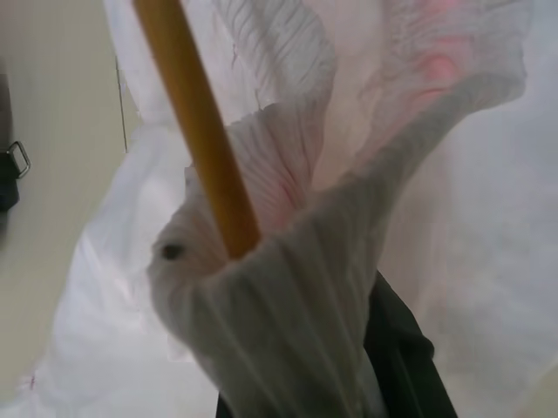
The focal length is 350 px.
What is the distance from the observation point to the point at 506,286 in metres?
0.143

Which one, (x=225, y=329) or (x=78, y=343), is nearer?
(x=225, y=329)

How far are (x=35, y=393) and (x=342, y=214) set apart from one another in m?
0.280

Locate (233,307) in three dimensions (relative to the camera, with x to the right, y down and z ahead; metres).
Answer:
(-0.008, 0.017, 0.062)

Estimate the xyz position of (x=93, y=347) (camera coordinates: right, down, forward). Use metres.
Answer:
(-0.116, 0.085, 0.213)

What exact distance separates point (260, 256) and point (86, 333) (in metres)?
0.198

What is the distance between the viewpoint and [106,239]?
0.636ft

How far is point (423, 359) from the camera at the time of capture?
2.54 inches

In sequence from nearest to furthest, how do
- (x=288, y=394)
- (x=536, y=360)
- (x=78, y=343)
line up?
1. (x=288, y=394)
2. (x=536, y=360)
3. (x=78, y=343)

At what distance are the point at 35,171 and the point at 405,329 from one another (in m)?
0.353

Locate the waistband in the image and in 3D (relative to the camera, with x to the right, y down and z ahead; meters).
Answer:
[288, 331], at (0.002, 0.022, 0.062)

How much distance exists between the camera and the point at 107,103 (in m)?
0.266

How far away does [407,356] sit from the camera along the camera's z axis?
6.3 centimetres

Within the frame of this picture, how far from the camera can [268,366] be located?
6.0 cm

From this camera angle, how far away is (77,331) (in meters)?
0.215

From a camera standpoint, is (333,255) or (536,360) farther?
(536,360)

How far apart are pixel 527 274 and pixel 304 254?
0.397 feet

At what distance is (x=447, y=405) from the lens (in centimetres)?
6.0
